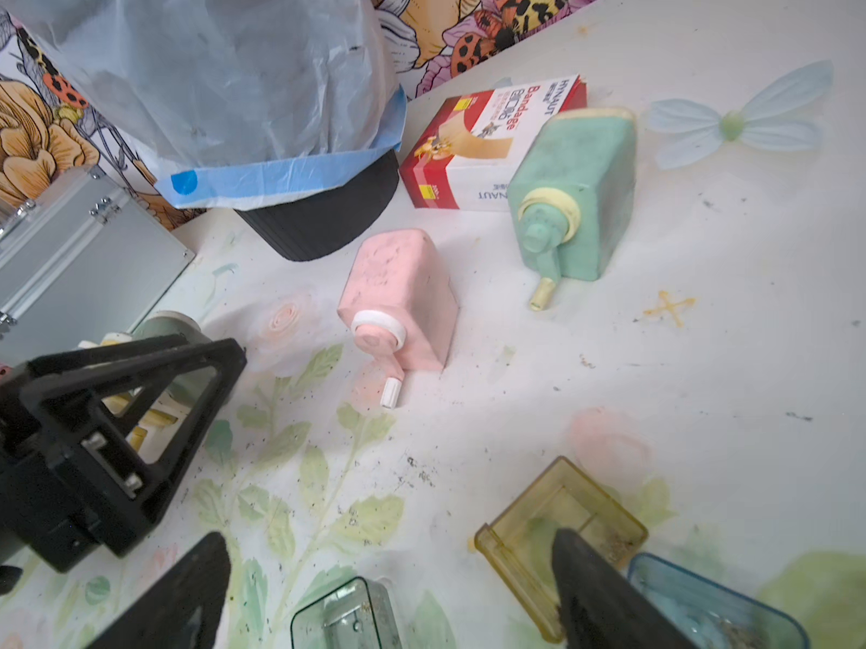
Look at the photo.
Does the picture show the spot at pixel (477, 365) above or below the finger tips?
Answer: In the picture, the spot at pixel (477, 365) is above the finger tips.
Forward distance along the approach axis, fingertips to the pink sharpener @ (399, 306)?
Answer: Counting only the direction the gripper points, the pink sharpener @ (399, 306) is ahead of the jaw tips by 0.136 meters.
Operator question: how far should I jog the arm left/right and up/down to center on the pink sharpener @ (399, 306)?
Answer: The planar move that aligns the end effector with the pink sharpener @ (399, 306) is 0.005 meters to the right and 0.008 meters up.
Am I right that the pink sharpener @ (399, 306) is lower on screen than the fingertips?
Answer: No.
